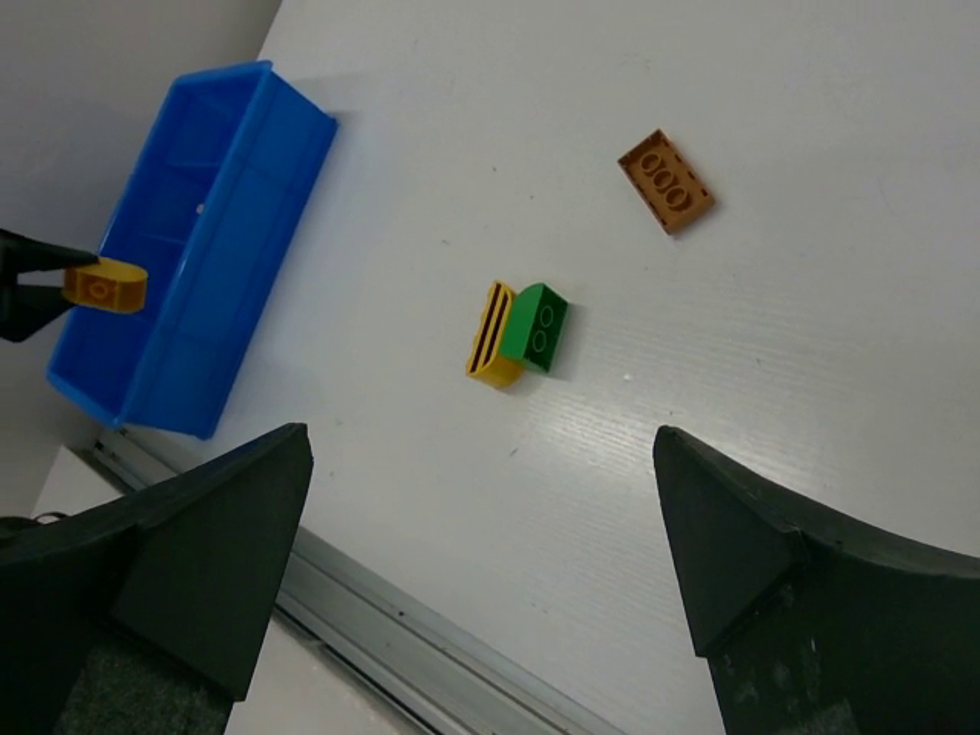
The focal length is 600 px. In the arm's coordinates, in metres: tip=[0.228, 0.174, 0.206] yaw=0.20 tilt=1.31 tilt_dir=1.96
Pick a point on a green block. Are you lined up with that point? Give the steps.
Green block: pixel (536, 322)
Spot straight below the gripper: (711, 522)
Gap right in the image ≈ -0.078 m
Gap up in the image ≈ 0.117 m
Image right, in the arm's axes = (cos(yaw), sin(yaw)) = (cos(0.20), sin(0.20)) = (0.980, 0.199)
Image up, in the arm's axes = (-sin(yaw), cos(yaw)) = (-0.199, 0.980)
Move = gap right × image right + gap up × image up = -0.078 × (0.980, 0.199) + 0.117 × (-0.199, 0.980) = (-0.100, 0.099) m
Goal = tip + move = (0.228, 0.174) + (-0.100, 0.099) = (0.128, 0.273) m
Distance to move = √((-0.100)² + 0.099²) = 0.141 m
Lined up (within 0.02 m)? 0.141 ≥ 0.02, so no
